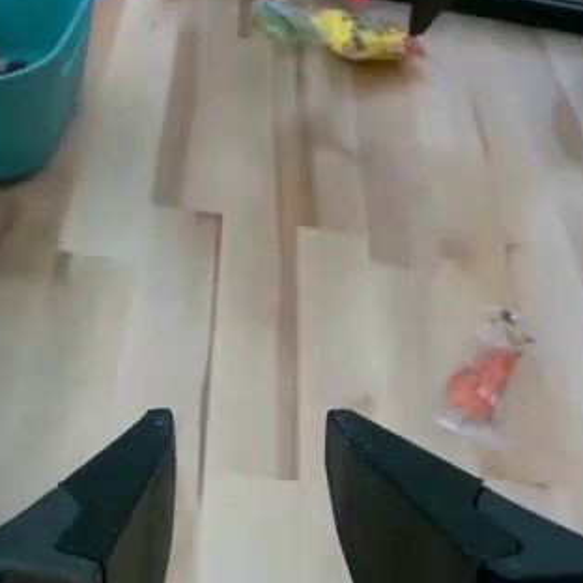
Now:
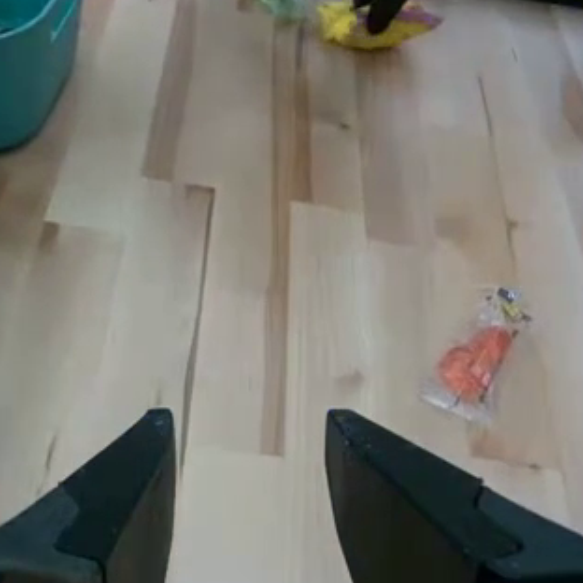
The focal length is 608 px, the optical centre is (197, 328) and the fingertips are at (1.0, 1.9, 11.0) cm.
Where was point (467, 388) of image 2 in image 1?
[475, 410]
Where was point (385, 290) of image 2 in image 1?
[392, 313]
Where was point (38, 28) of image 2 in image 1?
[50, 66]
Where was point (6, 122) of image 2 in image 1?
[18, 153]
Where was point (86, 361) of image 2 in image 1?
[103, 389]
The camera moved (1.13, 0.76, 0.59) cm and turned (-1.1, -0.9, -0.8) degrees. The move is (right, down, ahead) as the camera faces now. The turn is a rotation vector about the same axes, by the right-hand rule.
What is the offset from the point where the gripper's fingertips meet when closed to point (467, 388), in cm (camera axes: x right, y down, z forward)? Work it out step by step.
In image 1: (475, 410)
Lens distortion: small
With the camera's turn undone = (475, 410) rotated by (1.1, 0.9, 0.8) degrees = (485, 403)
Shift in x = 485 − 467 = 18 px
Pixels from centre = 485 − 197 = 288 px
Depth = (focal length × move right − pixels from centre × move ahead) ÷ shift = (608 × 1.13 − 288 × 0.59) ÷ 18 = (687.04 − 169.92) ÷ 18 = 517.12 ÷ 18 = 28.7 cm
Right of the camera = (x − centre x) × depth ÷ focal length = (467 − 197) × 28.7 ÷ 608 = 12.7 cm
Down from the camera = (y − centre y) × depth ÷ focal length = (388 − 328) × 28.7 ÷ 608 = 2.8 cm
Offset = (right, down, depth) − fingertips = (12.7, 2.8, 28.7) − (1.0, 1.9, 11.0) = (11.7, 0.9, 17.7) cm
Between the fingers? no
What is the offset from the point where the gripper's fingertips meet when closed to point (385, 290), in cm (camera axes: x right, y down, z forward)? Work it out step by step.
In image 1: (392, 313)
Lens distortion: small
With the camera's turn undone = (392, 313) rotated by (1.1, 0.9, 0.8) degrees = (403, 304)
Shift in x = 403 − 385 = 18 px
Pixels from centre = 403 − 197 = 206 px
Depth = (focal length × move right − pixels from centre × move ahead) ÷ shift = (608 × 1.13 − 206 × 0.59) ÷ 18 = (687.04 − 121.54) ÷ 18 = 565.5 ÷ 18 = 31.4 cm
Right of the camera = (x − centre x) × depth ÷ focal length = (385 − 197) × 31.4 ÷ 608 = 9.7 cm
Down from the camera = (y − centre y) × depth ÷ focal length = (290 − 328) × 31.4 ÷ 608 = -2.0 cm
Offset = (right, down, depth) − fingertips = (9.7, -2.0, 31.4) − (1.0, 1.9, 11.0) = (8.7, -3.9, 20.4) cm
Between the fingers? no
